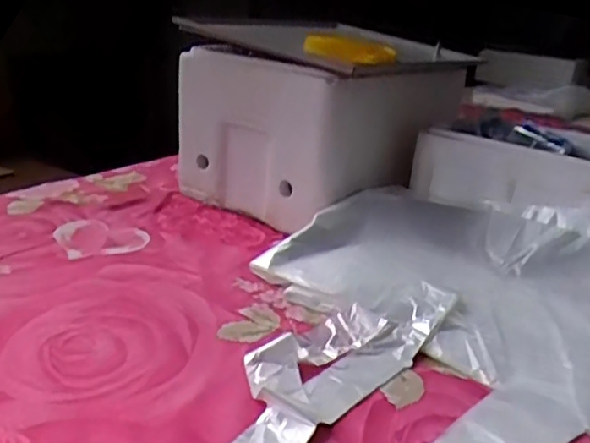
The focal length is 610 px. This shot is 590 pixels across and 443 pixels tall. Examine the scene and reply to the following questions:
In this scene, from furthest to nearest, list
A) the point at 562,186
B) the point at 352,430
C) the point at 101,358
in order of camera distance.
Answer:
the point at 562,186 > the point at 101,358 > the point at 352,430

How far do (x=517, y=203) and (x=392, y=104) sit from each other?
0.707 ft

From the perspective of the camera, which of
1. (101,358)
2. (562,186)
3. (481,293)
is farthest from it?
(562,186)

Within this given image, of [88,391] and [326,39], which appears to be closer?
[88,391]

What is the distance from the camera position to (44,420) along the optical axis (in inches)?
18.40

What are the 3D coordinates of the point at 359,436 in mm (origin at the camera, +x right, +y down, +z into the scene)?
(52, 174, 494)

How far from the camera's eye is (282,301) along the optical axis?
2.229 feet

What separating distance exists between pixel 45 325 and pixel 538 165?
0.656 meters

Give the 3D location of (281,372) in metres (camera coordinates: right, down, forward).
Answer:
(-0.012, 0.136, 0.549)

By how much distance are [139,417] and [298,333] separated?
18.8cm

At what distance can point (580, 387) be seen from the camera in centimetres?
56.0

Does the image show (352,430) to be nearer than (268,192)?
Yes

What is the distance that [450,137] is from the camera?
87.0 centimetres

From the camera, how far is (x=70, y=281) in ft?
2.155

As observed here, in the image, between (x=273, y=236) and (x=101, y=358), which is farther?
(x=273, y=236)

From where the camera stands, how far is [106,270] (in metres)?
0.697

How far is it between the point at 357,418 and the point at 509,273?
31.6 cm

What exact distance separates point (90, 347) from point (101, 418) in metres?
0.101

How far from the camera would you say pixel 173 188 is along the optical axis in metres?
0.950

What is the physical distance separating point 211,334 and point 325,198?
316 millimetres

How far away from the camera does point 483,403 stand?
535 millimetres

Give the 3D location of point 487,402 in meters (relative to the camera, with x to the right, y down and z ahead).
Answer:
(0.170, 0.160, 0.538)

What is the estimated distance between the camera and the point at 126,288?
66.6 centimetres
